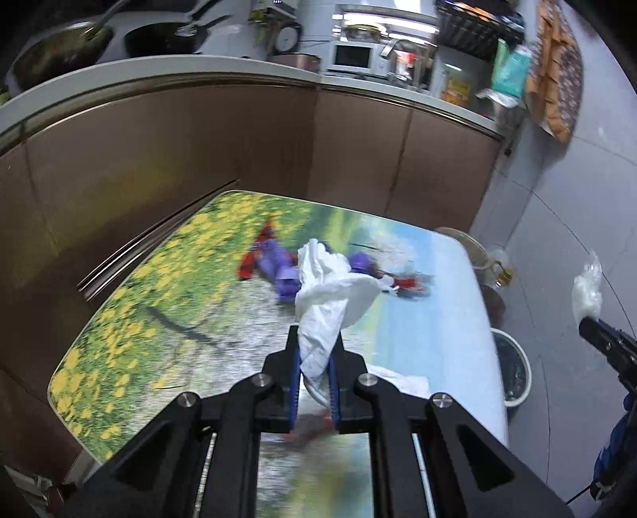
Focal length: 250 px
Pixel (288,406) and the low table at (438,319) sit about 314 mm from each other.
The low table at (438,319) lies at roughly 319 mm from the camera.
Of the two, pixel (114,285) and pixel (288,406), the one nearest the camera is pixel (288,406).
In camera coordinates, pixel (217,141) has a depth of 554 mm.
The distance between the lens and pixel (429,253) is 442 mm.
